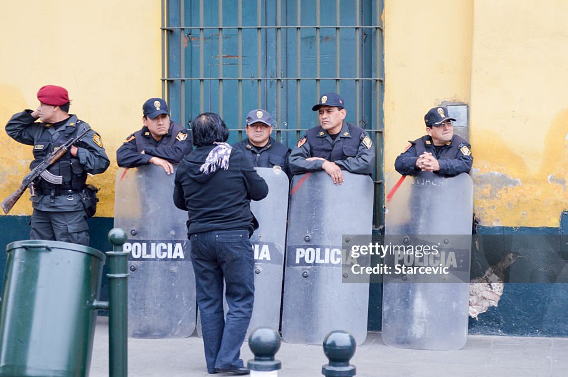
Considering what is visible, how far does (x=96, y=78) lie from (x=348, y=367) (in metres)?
4.78

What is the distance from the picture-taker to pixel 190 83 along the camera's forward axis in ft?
23.7

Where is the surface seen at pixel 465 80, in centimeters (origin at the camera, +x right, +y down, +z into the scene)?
(144, -86, 669)

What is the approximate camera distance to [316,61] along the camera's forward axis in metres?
7.01

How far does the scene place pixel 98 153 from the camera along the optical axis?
657 centimetres

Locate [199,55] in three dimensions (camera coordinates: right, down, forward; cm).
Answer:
(-72, -114, 721)

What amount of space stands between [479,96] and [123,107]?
295 centimetres

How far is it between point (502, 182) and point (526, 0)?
1.39 metres

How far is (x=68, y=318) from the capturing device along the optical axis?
11.9 ft

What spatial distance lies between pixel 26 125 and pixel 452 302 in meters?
3.61

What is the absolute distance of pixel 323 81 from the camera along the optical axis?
7060 mm

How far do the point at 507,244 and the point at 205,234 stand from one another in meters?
2.55

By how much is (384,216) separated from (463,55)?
4.67 ft

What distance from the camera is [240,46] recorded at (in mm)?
7095

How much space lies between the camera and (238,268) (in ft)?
17.4

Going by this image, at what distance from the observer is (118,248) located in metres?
3.77

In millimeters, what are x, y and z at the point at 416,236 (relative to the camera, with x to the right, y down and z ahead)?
(999, 360, 6376)

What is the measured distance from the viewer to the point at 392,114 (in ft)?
22.5
